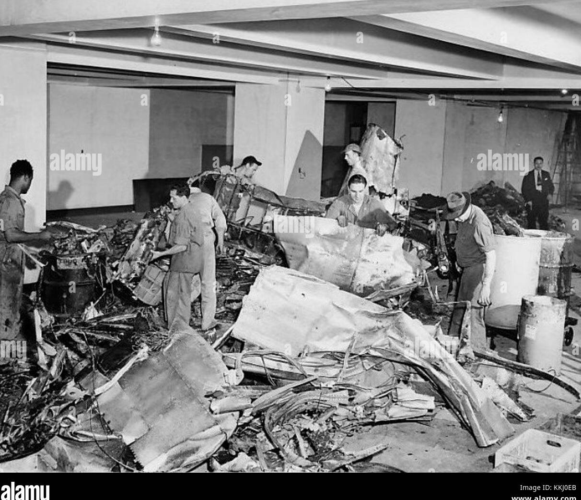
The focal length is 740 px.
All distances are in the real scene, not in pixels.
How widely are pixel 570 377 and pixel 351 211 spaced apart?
11.0 ft

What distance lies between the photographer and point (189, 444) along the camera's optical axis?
5363mm

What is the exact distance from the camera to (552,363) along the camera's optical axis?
878 centimetres

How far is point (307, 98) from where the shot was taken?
1638 centimetres

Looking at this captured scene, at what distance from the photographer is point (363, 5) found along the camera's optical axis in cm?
554

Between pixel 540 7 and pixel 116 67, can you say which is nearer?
pixel 540 7

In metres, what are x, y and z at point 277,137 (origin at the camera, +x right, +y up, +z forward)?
(-0.29, 2.48, 16.29)

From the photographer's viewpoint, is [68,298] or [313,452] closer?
[313,452]

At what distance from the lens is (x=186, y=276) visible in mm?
8810

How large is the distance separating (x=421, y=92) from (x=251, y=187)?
8217mm

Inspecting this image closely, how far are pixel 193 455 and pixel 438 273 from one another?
8659 millimetres

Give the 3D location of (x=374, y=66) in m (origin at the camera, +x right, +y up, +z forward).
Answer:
(1.55, 3.38, 13.63)

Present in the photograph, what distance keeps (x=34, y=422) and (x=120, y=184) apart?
16523mm

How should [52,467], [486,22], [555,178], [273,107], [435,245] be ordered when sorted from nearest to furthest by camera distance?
[52,467]
[486,22]
[435,245]
[273,107]
[555,178]

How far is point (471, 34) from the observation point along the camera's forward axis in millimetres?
7103

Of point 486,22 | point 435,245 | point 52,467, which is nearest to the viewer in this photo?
point 52,467

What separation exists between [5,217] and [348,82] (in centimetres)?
872

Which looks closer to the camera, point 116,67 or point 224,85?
point 116,67

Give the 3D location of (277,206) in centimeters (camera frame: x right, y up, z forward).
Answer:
(-22, 73, 1223)

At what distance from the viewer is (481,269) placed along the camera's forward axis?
30.1 feet

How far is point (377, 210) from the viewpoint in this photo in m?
9.61

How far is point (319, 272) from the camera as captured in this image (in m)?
8.03

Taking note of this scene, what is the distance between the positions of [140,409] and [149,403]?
0.08 meters
